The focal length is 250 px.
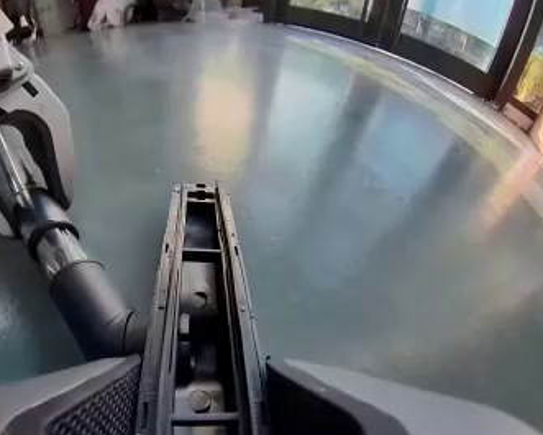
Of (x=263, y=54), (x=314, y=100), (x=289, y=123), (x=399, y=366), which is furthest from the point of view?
(x=263, y=54)

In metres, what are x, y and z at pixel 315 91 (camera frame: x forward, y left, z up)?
(0.675, -0.132, 0.346)

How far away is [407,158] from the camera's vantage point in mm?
501

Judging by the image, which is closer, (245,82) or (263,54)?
(245,82)

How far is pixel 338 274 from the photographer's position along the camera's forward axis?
27.1 centimetres

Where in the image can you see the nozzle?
(199,304)

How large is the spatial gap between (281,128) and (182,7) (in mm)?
2306

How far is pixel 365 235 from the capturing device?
1.054 feet

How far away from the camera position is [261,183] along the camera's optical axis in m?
0.351

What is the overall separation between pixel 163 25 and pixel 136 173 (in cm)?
203.7

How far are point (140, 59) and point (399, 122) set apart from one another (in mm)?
858

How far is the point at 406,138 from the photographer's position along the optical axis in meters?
0.572

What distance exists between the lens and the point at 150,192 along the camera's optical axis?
294 mm

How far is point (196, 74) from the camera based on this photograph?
2.136ft

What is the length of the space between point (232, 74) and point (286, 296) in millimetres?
668

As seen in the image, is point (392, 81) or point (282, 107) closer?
point (282, 107)

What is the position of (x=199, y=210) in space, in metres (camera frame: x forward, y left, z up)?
(0.182, 0.054, 0.005)

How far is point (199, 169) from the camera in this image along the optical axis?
344 mm
